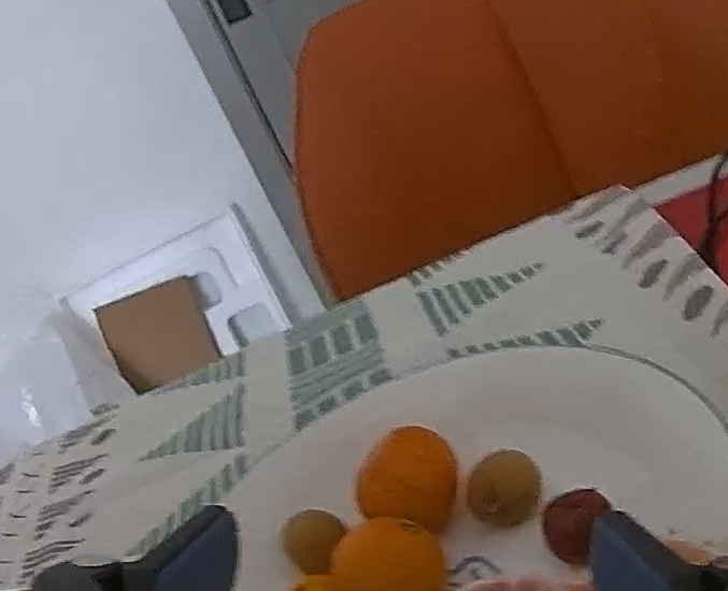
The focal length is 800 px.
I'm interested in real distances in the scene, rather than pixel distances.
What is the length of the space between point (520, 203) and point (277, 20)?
1.019 metres

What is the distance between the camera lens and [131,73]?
1.584 m

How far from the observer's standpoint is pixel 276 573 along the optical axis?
28.9cm

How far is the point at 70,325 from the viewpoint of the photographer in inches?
66.63

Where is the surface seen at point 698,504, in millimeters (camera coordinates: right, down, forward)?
(96, 60, 213)

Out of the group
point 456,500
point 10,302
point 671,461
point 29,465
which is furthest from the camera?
point 10,302

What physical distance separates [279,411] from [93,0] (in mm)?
1380

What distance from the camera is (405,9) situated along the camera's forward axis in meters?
0.723

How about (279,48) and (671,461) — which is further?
(279,48)

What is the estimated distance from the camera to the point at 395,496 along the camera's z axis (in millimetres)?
276

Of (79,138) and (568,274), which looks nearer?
(568,274)

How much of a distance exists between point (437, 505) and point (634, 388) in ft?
0.265

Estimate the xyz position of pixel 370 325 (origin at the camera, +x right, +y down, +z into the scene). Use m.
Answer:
(0.004, 0.017, 0.476)

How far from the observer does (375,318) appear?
1.560 ft

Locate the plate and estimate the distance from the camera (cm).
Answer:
(699, 416), 23.5 cm

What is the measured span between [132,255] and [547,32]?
1237 millimetres

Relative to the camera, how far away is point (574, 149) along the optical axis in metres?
0.726

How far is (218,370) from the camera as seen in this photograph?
51.6 cm
